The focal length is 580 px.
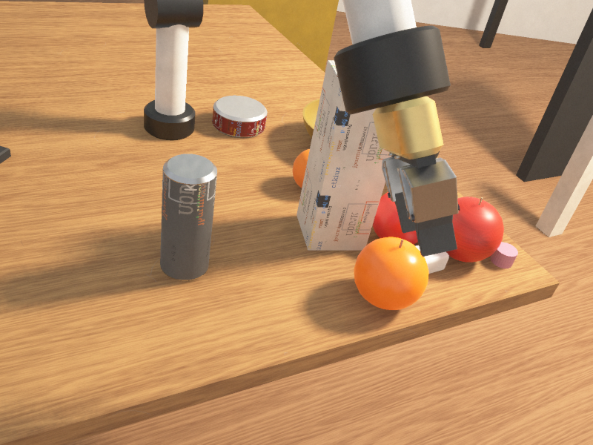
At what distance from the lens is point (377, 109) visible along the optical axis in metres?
0.447

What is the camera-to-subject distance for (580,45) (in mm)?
2016

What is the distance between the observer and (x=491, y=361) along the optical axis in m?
1.517

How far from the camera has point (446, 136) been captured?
2.550 metres

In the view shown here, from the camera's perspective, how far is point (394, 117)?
1.148 ft

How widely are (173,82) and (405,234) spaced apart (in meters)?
0.391

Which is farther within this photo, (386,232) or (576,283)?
(576,283)

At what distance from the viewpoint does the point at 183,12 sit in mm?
758

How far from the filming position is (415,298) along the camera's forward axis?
24.28 inches

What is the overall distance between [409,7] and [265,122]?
0.555 metres

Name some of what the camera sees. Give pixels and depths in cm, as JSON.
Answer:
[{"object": "cap", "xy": [504, 256], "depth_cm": 73.3}, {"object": "box", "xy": [340, 174], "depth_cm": 64.5}, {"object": "can", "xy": [239, 116], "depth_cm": 88.1}]

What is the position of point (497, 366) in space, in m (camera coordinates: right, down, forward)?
(0.525, 0.374, 1.508)

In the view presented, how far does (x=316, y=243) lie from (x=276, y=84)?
0.481 metres

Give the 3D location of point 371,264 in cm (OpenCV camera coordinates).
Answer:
(7.9, 4.4, 61.0)

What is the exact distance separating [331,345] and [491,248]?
24.8 cm

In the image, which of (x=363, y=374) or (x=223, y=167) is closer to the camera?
(x=223, y=167)

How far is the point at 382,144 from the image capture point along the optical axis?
0.446m

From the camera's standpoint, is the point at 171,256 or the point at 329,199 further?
the point at 329,199
